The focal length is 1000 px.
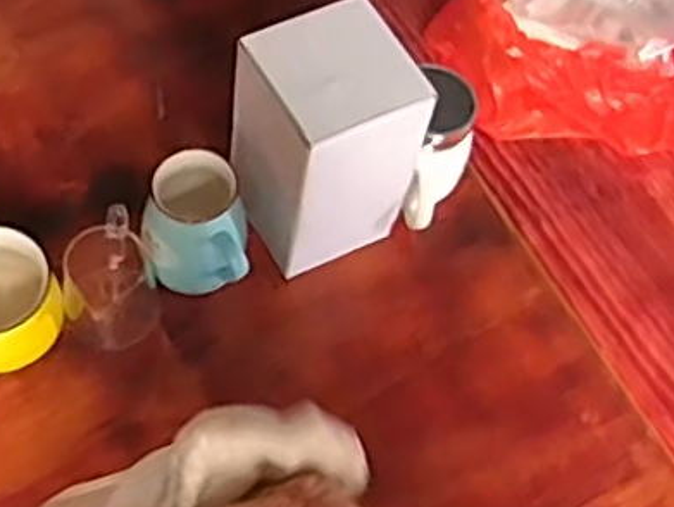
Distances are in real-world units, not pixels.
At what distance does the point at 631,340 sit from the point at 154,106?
463 millimetres

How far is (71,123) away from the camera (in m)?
0.89

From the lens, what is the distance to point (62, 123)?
0.89 metres

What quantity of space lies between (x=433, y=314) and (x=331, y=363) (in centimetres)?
10.0

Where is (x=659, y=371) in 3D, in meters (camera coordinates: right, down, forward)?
(0.264, 0.097, 0.842)

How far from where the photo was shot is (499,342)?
0.83 metres

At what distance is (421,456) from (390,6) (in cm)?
46.2

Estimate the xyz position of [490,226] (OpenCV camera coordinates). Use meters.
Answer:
(0.135, -0.024, 0.892)

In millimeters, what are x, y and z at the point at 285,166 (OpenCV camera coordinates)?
(-38, -64, 736)

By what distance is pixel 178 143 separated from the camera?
0.89 metres

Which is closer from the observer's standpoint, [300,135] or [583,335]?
[300,135]

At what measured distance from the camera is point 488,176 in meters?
0.91

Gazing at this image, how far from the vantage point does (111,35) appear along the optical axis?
93.5 cm

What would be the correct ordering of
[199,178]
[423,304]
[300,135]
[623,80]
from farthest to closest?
[623,80] → [423,304] → [199,178] → [300,135]

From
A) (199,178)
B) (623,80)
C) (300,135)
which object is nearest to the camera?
(300,135)

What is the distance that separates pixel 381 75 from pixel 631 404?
0.34 meters

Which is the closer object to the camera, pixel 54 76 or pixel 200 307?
pixel 200 307

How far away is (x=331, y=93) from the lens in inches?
27.24

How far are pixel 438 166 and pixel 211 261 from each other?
201mm

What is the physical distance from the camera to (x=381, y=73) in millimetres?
706

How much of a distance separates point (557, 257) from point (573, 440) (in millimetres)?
165

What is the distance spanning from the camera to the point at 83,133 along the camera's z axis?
0.89 m

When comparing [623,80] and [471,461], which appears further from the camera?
[623,80]
